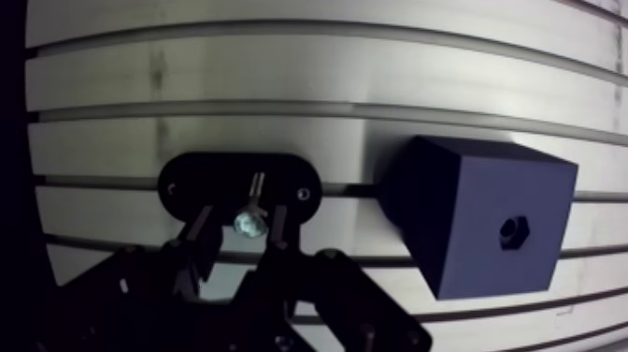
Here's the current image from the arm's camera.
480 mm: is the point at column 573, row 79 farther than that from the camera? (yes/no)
no
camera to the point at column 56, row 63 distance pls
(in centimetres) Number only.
20.0
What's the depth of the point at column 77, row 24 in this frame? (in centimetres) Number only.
19.3
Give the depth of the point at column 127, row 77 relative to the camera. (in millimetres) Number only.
205
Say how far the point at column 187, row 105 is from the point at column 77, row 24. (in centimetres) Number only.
10.7
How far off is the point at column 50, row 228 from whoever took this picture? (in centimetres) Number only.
23.4
